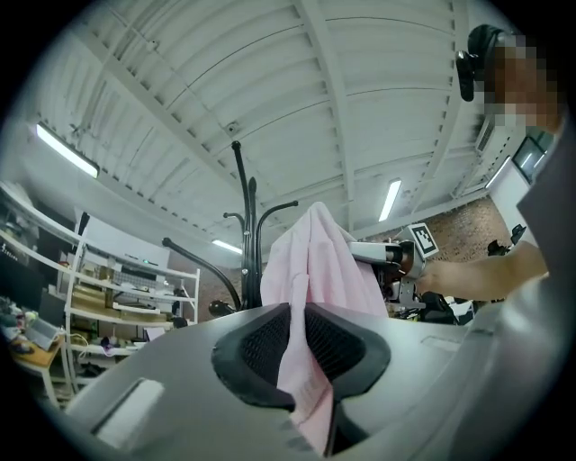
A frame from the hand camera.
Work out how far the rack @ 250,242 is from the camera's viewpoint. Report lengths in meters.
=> approximately 0.30 m
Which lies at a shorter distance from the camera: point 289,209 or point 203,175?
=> point 203,175
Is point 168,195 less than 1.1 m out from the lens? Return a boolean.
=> false
